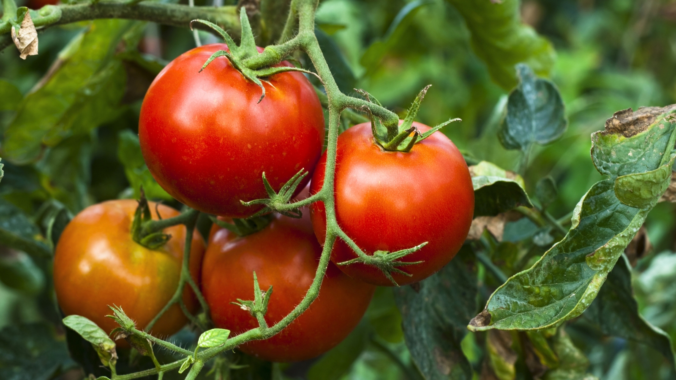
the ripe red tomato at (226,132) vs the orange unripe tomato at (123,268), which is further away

orange unripe tomato

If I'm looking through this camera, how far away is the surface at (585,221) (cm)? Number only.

32

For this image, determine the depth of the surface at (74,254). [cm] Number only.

37

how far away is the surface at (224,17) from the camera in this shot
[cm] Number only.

40

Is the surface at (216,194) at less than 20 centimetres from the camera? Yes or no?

no

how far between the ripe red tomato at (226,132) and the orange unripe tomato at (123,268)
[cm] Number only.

10

